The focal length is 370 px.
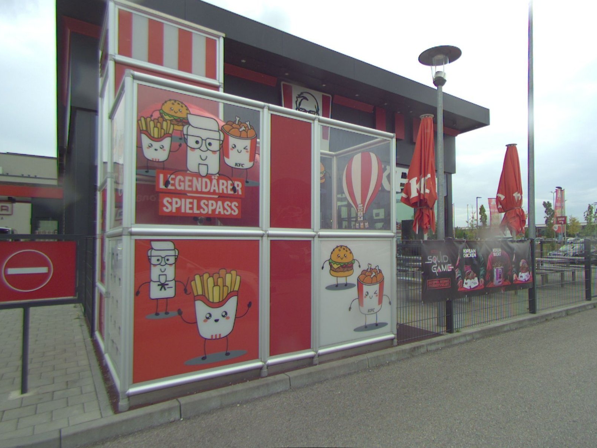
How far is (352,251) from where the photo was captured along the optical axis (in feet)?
13.8

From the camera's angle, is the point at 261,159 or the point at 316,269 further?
the point at 316,269

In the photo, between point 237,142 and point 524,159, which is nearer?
point 237,142

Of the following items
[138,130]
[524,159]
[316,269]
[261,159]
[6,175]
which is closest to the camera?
[138,130]

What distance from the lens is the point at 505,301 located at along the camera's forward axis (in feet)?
23.6

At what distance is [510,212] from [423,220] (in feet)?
14.3

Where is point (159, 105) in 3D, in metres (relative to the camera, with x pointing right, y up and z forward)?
(-1.15, 0.94, 3.12)

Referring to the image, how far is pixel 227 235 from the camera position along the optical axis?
3.39 meters

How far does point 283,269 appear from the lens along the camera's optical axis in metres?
3.70

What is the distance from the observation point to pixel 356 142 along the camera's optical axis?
4905mm

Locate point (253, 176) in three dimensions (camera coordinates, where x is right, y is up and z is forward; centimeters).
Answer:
(-45, 47, 377)

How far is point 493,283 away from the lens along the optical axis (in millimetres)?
5708

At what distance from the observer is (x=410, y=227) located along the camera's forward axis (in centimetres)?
903

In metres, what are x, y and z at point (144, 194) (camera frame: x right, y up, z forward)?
(-1.69, 0.31, 4.12)

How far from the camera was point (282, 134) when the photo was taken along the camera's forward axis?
3.73m

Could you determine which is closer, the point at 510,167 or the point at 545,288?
the point at 545,288

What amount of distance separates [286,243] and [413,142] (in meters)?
6.42

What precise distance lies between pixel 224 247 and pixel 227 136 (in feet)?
3.25

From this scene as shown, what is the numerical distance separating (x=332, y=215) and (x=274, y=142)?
2071 millimetres

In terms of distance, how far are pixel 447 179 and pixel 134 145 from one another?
49.9 ft

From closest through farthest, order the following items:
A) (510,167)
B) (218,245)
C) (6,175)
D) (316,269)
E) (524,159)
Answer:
(218,245)
(316,269)
(524,159)
(510,167)
(6,175)

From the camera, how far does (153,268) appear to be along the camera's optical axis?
306 centimetres

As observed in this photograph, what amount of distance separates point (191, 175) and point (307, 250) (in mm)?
1368
